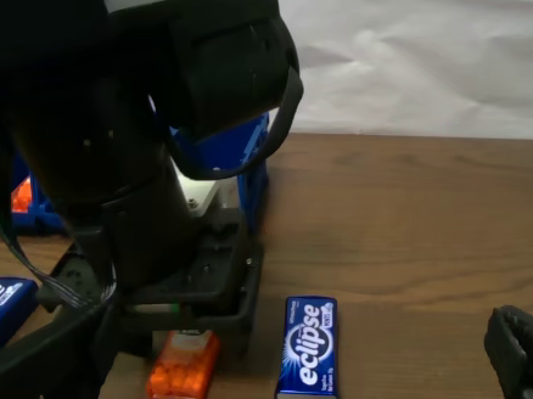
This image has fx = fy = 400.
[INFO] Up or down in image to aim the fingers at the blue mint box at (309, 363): down
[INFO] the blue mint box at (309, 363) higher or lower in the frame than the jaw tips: lower
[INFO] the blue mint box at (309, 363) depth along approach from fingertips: 3.7 in
